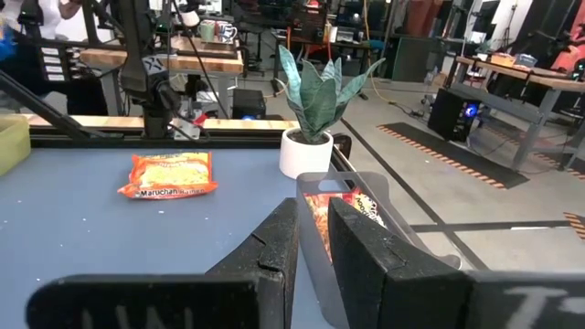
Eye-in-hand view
(1) For my lab report, what is the width of the packet at (169, 176)? In cm, please. Reply in plain English.
Solution: Maybe 12.2 centimetres.
(2) From this vantage point, how far off is the packet at (169, 176)? In cm, please. Reply in plain English.
Solution: Close to 46.5 centimetres.
(3) Give an estimate of the distance between the packet at (169, 176) and the yellow plastic bin at (15, 137). In cm, please. Reply in plain English.
Solution: 27.2 centimetres or so.
